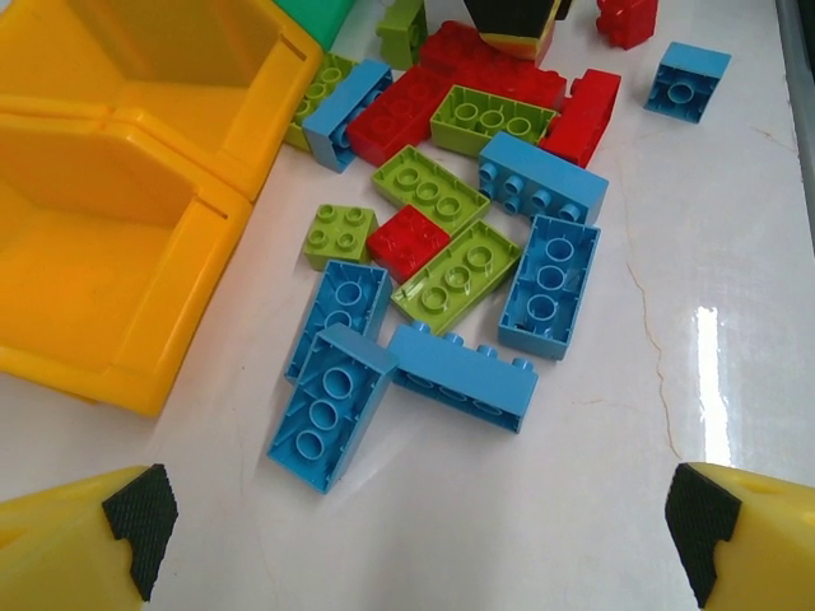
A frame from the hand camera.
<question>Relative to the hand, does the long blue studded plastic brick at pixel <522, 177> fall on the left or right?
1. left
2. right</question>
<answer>2</answer>
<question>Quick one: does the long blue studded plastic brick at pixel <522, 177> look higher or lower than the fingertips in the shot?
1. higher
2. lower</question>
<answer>1</answer>
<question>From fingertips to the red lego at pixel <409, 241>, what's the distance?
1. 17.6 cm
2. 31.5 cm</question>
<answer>1</answer>
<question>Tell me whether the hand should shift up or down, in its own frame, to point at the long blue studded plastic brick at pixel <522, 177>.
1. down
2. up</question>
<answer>2</answer>
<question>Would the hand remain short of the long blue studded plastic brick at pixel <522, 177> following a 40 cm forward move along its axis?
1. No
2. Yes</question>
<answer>1</answer>
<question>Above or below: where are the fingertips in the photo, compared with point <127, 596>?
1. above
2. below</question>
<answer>1</answer>
